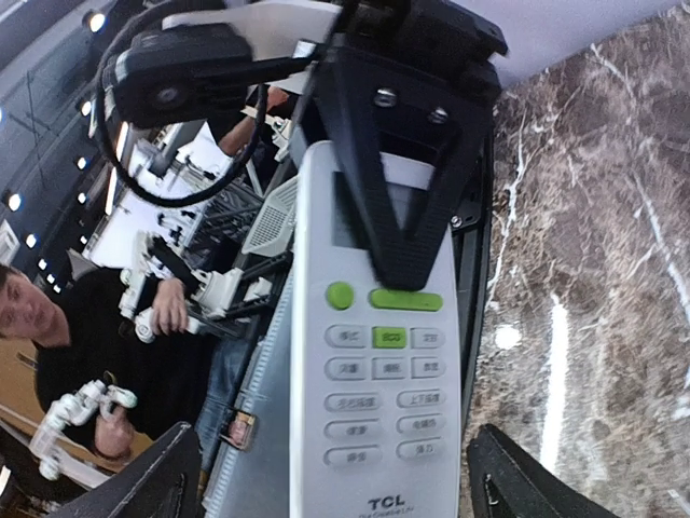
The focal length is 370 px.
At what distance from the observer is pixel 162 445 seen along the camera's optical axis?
3.00 inches

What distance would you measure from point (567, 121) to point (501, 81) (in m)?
0.206

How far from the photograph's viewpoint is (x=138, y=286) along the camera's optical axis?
3.010 feet

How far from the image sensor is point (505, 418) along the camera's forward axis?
0.921 ft

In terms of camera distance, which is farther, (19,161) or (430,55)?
(19,161)

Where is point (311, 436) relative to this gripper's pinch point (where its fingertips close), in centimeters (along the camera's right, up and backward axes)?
(-0.7, 0.3, -0.1)

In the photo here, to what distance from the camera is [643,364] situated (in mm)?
203

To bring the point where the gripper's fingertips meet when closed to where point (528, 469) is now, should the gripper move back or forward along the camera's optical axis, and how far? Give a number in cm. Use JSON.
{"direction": "back", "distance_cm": 2.8}

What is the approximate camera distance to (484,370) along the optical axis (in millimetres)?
325

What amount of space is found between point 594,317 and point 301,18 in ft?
0.993

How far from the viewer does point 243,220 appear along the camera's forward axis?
12.635 ft

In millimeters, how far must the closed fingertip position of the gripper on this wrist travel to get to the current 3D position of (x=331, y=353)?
27

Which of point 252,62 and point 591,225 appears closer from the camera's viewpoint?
point 252,62

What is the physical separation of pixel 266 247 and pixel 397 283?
97.1 centimetres

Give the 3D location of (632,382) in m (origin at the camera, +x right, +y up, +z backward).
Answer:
(0.222, -0.091, -0.204)

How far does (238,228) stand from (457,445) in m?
3.900

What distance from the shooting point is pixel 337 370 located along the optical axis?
10.2cm

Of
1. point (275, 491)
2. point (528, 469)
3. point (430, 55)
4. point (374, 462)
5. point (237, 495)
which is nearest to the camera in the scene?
point (528, 469)

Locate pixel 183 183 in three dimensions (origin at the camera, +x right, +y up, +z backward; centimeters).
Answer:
(-151.6, 76.4, -345.2)

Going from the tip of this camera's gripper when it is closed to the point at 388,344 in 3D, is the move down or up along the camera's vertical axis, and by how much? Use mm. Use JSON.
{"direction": "up", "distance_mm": 27}

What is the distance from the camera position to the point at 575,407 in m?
0.234

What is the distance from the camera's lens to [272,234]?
3.882ft

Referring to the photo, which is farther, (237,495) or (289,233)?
(289,233)

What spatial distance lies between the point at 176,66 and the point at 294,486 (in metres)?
0.136

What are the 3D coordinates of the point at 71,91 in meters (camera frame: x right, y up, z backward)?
(-3.388, 2.172, -3.580)

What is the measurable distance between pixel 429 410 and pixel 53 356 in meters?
1.039

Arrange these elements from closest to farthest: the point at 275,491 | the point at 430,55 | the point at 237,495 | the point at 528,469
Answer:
1. the point at 528,469
2. the point at 430,55
3. the point at 275,491
4. the point at 237,495
